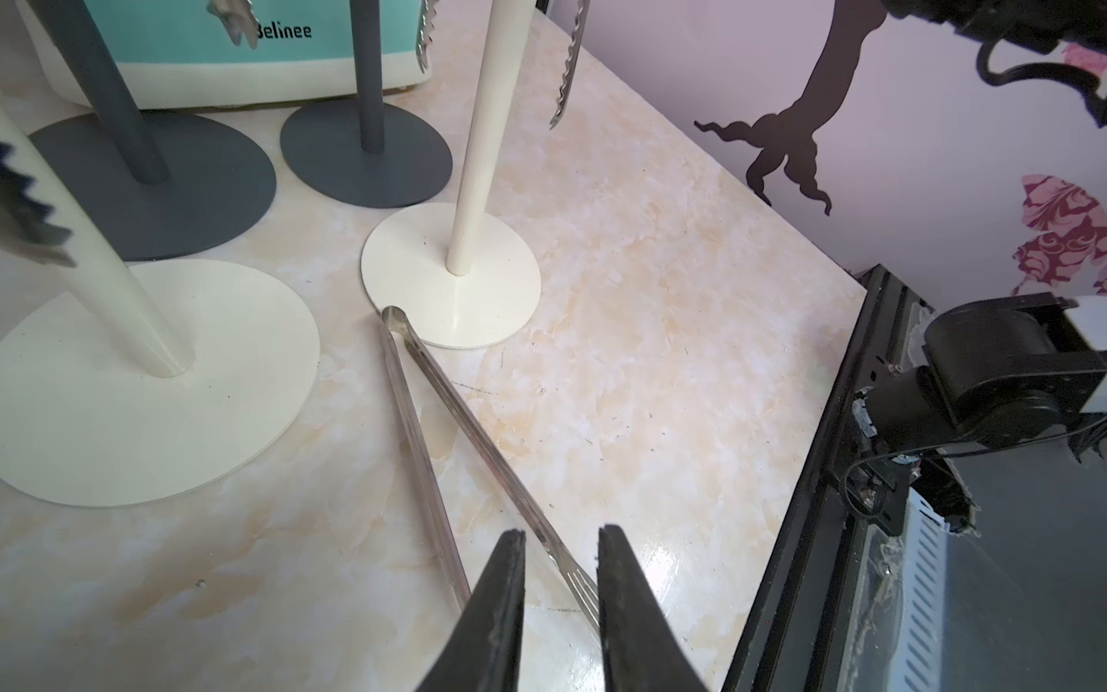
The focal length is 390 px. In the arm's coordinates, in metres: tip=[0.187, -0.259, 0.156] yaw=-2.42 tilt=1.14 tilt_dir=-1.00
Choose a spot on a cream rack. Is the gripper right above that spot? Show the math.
Cream rack: pixel (473, 150)
Spot straight below the gripper: (473, 599)
Gap right in the picture ≈ -0.043 m
Gap up in the picture ≈ 0.203 m
Picture right, in the arm's axes = (cos(yaw), sin(yaw)) = (cos(-2.42), sin(-2.42)) = (-0.751, -0.661)
Picture up, in the arm's axes = (-sin(yaw), cos(yaw)) = (0.661, -0.751)
Move = gap right × picture right + gap up × picture up = -0.043 × (-0.751, -0.661) + 0.203 × (0.661, -0.751) = (0.166, -0.124) m
New position = tip + move = (0.187, -0.259) + (0.166, -0.124) = (0.353, -0.383) m
Length of the move = √(0.166² + (-0.124)²) = 0.207 m
Lined up (within 0.02 m)? 0.207 ≥ 0.02, so no
